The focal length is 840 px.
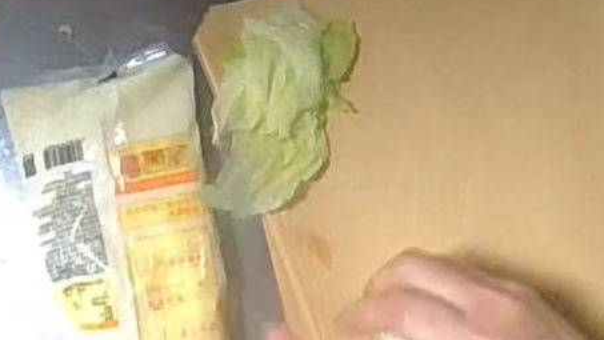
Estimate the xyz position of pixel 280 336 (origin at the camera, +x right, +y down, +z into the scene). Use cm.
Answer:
(-1.0, 8.0, 41.0)

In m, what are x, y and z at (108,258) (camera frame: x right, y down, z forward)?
(-0.116, 0.052, 0.506)

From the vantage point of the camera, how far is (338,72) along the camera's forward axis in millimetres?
545

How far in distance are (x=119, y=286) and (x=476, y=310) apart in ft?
0.697

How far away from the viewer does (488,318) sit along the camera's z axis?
42.0 centimetres

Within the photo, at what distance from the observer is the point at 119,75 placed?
0.530 meters

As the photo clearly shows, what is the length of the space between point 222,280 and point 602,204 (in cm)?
25.8

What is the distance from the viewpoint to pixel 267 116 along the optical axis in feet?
1.742

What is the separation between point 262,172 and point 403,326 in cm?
15.5

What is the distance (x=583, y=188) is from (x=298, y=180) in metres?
0.197

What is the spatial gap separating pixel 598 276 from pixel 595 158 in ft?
0.259

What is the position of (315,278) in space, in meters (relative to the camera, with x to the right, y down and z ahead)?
(0.008, 0.068, 0.543)

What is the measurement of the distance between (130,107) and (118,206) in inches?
2.43

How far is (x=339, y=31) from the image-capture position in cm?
54.8

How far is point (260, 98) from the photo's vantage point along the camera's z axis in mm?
529

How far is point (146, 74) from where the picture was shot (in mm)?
527

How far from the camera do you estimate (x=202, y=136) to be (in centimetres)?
54.7

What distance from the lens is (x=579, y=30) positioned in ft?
1.871
